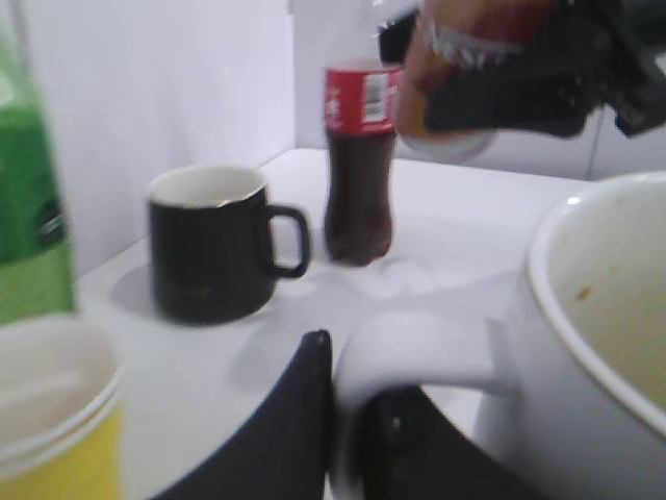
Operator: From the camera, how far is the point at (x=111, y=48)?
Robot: 41.0 cm.
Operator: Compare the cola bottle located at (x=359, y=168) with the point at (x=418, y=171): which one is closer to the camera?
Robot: The cola bottle located at (x=359, y=168).
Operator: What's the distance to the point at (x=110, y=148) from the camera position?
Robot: 42.5 cm.
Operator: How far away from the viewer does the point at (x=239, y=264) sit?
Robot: 34.4 cm.
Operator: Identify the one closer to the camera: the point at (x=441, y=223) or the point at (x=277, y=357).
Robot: The point at (x=277, y=357).
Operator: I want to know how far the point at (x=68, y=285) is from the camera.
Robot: 26.8 cm.
